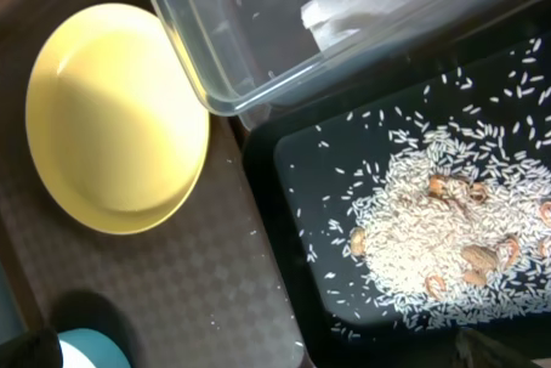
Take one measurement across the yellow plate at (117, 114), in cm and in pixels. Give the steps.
Real span ≈ 18.2 cm
Edges: (62, 26), (163, 220)
Span in the image = √((163 - 62)² + (220 - 26)²) = 219 px
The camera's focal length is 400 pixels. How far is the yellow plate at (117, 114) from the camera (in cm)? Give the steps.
Distance = focal length · real span / span in the image = 400 · 18.2 / 219 = 33.2 cm
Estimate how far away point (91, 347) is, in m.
0.36
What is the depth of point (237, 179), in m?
0.31
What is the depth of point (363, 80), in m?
0.27
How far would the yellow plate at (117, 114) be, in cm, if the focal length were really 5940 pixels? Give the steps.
Distance = focal length · real span / span in the image = 5940 · 18.2 / 219 = 493.6 cm
